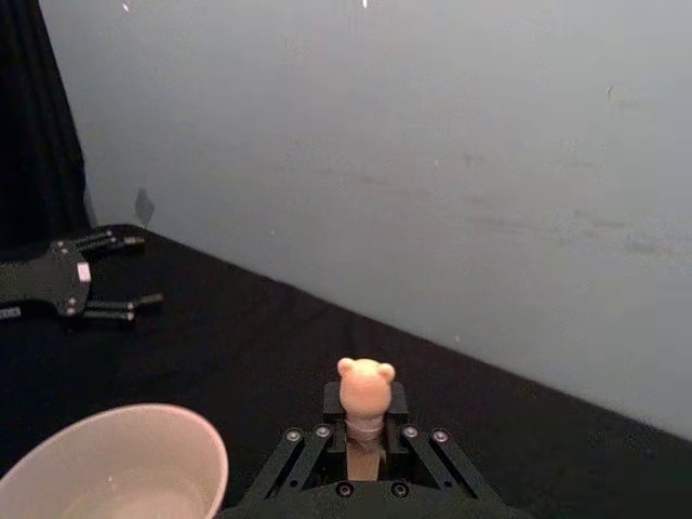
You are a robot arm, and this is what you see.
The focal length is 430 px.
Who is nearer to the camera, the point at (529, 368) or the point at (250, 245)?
The point at (529, 368).
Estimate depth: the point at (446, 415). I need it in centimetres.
39.4cm.
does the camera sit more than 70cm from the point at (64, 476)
No.
